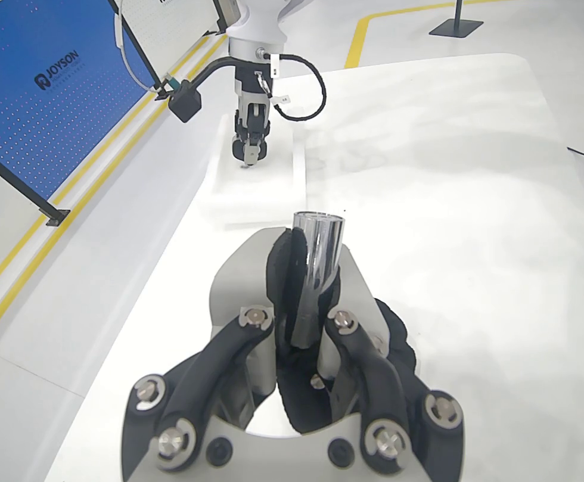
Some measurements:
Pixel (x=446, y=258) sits 0.35 m from the camera.
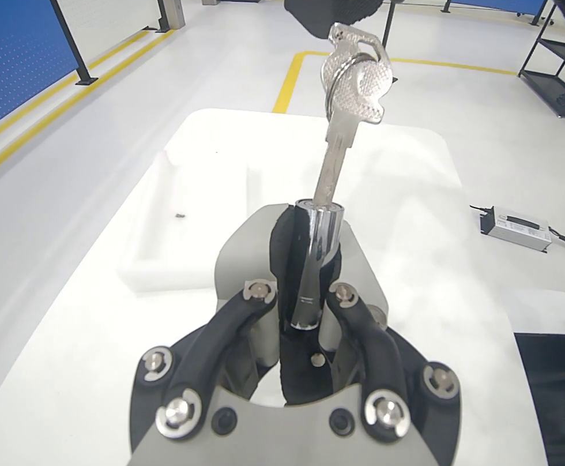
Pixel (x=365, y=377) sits 0.07 m from the camera.
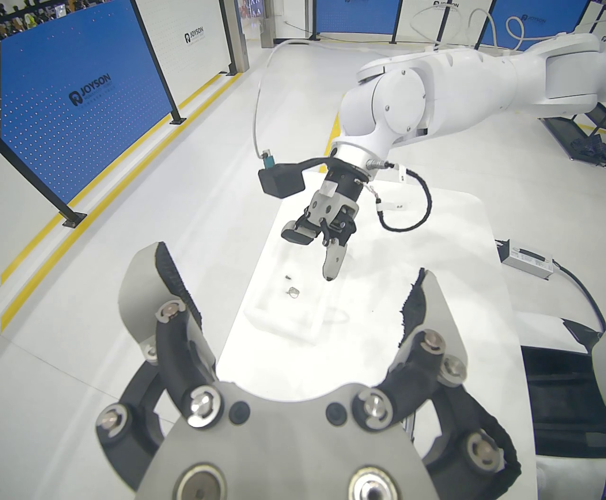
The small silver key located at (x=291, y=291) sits 0.52 m from the camera.
